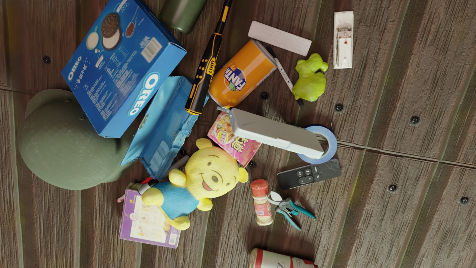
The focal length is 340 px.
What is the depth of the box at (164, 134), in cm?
73.3
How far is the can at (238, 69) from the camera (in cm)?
70.8
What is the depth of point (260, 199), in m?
0.79
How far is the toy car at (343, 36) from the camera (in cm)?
68.9
